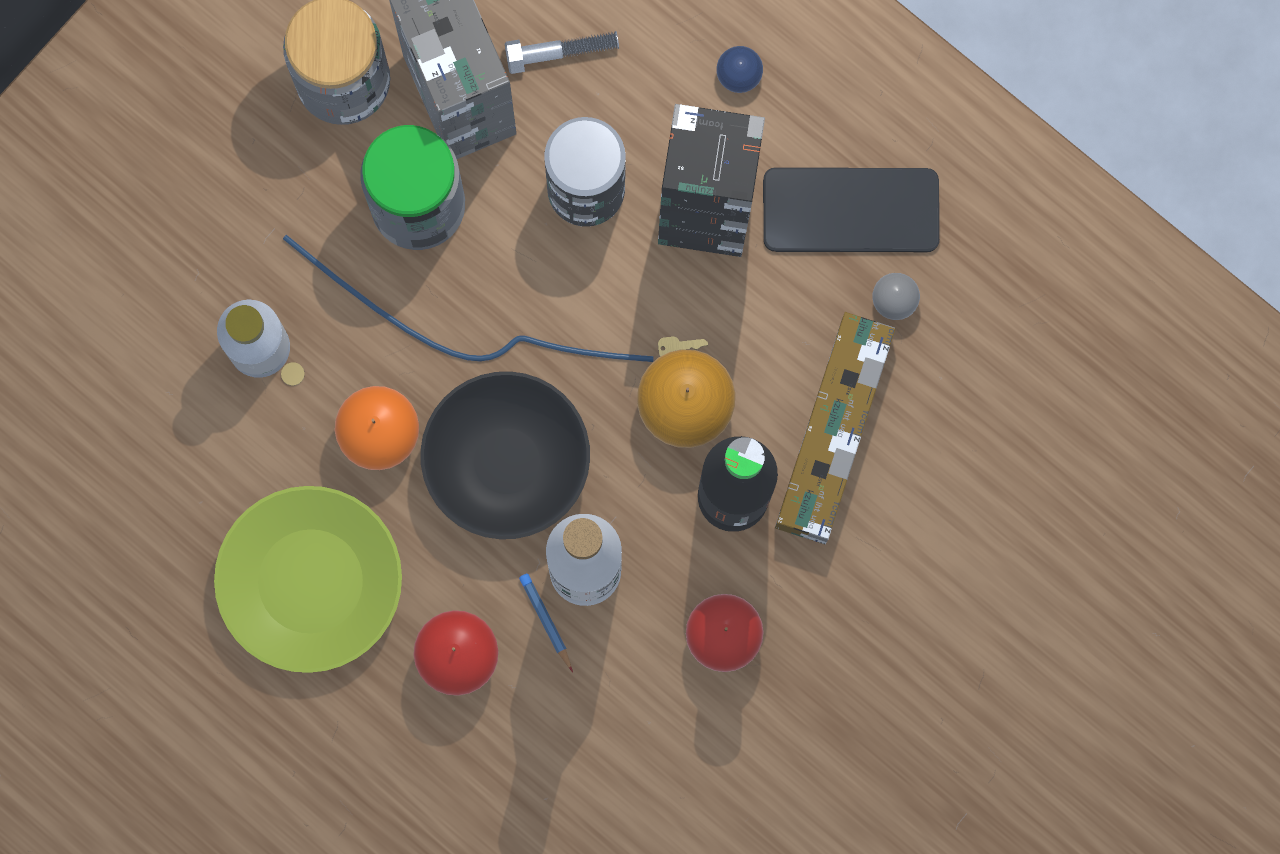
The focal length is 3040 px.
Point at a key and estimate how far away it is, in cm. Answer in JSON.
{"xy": [677, 345], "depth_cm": 256.9}
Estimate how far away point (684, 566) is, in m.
2.544
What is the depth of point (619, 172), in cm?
247.2
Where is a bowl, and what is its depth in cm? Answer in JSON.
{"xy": [505, 455], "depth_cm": 255.3}
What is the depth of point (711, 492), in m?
2.409
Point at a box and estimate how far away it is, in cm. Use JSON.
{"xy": [835, 428], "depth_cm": 252.5}
